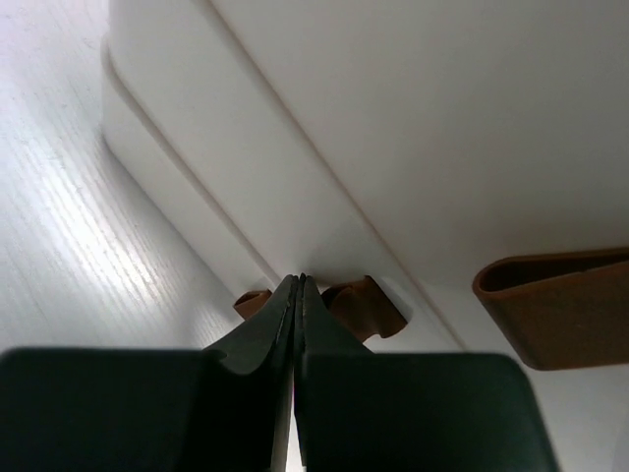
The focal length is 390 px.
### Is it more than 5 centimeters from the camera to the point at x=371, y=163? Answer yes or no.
yes

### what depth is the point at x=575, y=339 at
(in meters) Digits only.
0.067

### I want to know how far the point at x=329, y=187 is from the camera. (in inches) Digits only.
4.1

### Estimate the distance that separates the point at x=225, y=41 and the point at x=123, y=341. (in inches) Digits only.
6.6

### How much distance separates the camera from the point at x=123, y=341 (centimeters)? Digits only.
20.1

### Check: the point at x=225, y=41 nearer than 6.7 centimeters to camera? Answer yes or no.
no

